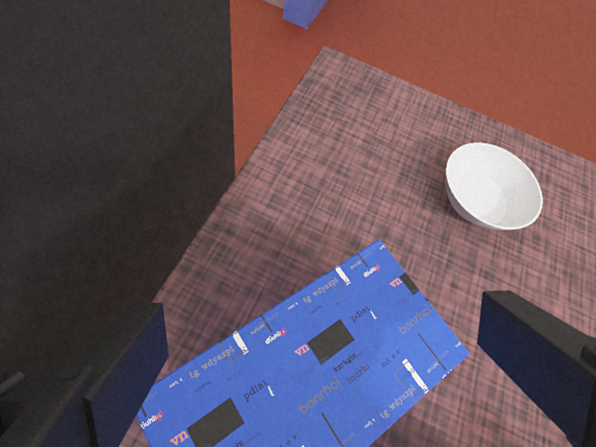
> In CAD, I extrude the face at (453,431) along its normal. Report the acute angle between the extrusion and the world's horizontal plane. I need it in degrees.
90
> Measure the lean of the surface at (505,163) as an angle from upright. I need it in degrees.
28
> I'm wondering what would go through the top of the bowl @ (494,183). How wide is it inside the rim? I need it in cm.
8
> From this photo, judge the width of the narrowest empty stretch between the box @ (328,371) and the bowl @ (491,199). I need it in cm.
12
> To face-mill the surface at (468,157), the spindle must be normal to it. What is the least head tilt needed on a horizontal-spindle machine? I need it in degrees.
32
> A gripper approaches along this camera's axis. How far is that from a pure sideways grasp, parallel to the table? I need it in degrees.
63
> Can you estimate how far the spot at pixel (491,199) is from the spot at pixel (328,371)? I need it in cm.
25
